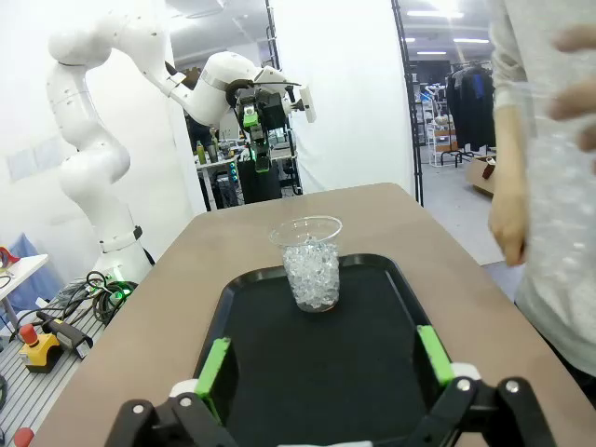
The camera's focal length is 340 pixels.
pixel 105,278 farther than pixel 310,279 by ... 36.5 centimeters
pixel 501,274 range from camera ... 189.7 centimeters
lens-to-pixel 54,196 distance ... 190.0 centimeters
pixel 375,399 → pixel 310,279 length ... 16.7 centimeters
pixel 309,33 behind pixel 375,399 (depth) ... 192.9 centimeters
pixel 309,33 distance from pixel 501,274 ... 218.6 centimeters
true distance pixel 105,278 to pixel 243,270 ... 44.7 centimeters
